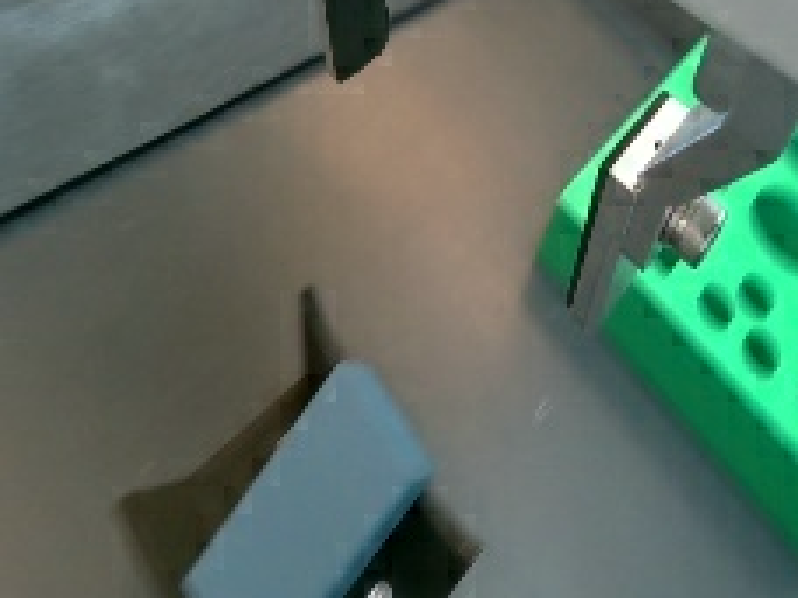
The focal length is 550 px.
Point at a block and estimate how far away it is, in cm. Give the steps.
Pixel: (351, 470)
Endpoints: (245, 494), (355, 575)
Span in the image = sqrt((355 - 245)^2 + (575 - 494)^2) = 137 px
True span: about 5.4 cm
Distance from the camera = focal length * true span / span in the image = 550 * 5.4 / 137 = 21.7 cm
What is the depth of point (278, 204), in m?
0.369
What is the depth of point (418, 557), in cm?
27.5
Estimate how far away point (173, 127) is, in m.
0.371
